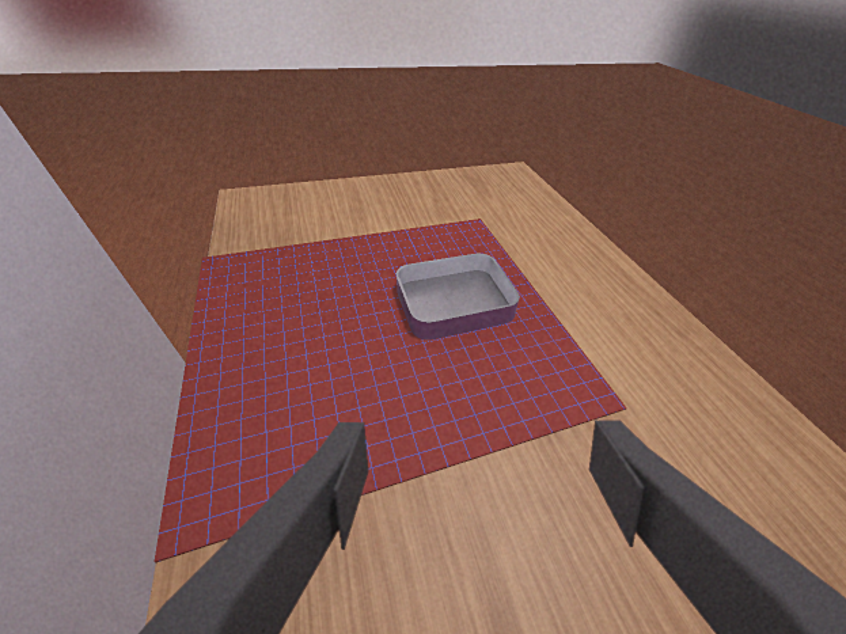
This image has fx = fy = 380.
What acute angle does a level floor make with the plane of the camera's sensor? About 46°
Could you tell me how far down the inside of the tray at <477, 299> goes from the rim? About 2.5cm
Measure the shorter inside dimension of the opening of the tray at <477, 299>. About 10.1cm
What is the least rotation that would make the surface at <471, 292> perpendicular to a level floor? About 90°
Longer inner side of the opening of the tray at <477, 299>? About 12.5cm
